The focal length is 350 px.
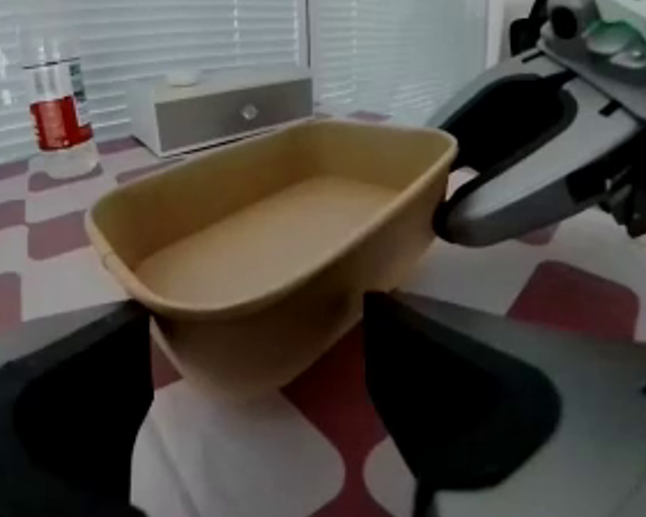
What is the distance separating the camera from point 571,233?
0.241m

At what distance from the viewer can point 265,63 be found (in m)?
0.590

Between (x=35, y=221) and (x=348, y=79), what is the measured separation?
2.440 ft

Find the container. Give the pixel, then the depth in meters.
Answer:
(277, 228), 0.149 meters

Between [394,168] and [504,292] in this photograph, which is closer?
[394,168]

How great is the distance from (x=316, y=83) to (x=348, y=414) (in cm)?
71.0

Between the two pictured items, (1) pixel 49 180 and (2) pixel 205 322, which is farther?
(1) pixel 49 180

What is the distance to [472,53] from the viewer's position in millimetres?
1221

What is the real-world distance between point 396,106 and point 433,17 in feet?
1.140

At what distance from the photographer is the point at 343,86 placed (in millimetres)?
765

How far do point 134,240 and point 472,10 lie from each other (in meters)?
1.513

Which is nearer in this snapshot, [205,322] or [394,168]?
[205,322]

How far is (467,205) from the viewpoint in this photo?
0.499 ft

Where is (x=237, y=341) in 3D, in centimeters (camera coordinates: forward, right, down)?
(9.3, -2.2, 2.2)

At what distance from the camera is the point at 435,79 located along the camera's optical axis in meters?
1.067

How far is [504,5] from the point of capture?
1.284 m

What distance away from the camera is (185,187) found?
0.447ft

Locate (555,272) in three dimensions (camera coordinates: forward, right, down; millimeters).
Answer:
(207, 141, 16)
